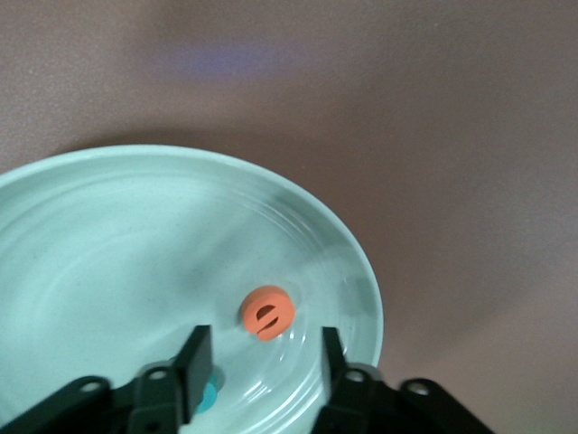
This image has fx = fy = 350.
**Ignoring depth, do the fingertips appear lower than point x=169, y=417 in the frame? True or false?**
false

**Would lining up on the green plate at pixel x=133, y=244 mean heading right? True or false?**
false

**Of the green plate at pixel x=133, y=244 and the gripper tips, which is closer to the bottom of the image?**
the gripper tips

